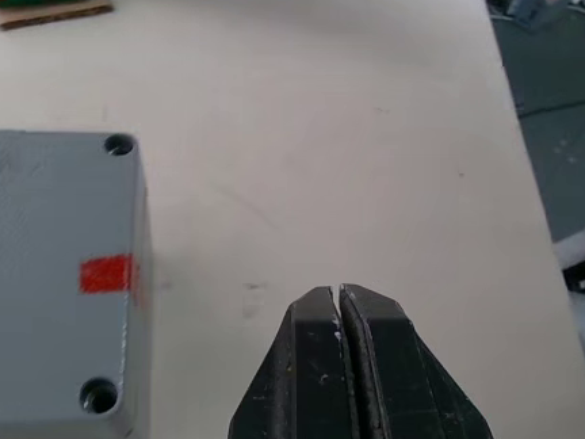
How far is pixel (60, 11) from where the picture was taken? Round it.
Answer:
approximately 0.24 metres
What distance separates pixel (67, 346) from the camera? Round it.
Answer:
approximately 0.11 metres
What's the distance between pixel (301, 203) and pixel (488, 140)? Round it.
Answer:
approximately 0.10 metres
Could you tell me how far apart pixel (67, 346) and pixel (60, 11) really are? Round it.
Answer:
approximately 0.19 metres
So how far away from us is pixel (217, 245) in this picture? Round it.
Answer:
approximately 0.19 metres
From the camera, how far is pixel (90, 153)? Round it.
Answer:
approximately 0.14 metres
